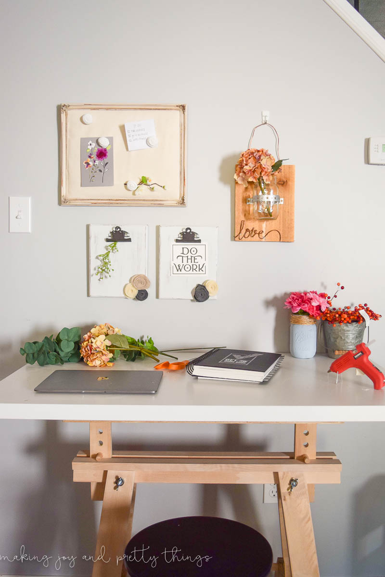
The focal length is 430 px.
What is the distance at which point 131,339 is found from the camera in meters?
1.35

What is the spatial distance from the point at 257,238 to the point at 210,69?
0.56 m

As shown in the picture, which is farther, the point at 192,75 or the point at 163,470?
the point at 192,75

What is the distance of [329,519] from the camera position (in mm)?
1498

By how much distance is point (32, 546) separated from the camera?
59.3 inches

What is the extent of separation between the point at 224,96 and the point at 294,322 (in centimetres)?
76

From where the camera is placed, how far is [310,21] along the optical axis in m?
1.37

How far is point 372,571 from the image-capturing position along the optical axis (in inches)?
59.2

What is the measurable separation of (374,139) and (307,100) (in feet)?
0.82

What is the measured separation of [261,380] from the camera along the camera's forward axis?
3.48ft

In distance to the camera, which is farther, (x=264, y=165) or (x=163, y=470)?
(x=264, y=165)

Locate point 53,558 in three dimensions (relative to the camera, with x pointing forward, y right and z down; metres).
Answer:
(1.51, -0.49, 0.96)

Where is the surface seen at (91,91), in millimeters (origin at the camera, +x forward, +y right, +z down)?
(1388, -327, -639)

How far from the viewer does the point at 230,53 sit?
1375 millimetres

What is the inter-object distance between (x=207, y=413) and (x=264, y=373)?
0.67 ft

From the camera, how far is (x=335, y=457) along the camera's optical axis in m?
1.19

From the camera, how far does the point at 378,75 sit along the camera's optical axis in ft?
4.52

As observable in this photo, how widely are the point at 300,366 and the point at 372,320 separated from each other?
375mm

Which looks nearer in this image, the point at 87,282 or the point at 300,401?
the point at 300,401

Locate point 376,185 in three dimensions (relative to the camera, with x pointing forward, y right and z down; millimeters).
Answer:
(1412, 606, -339)

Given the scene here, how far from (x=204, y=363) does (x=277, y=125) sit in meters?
0.81
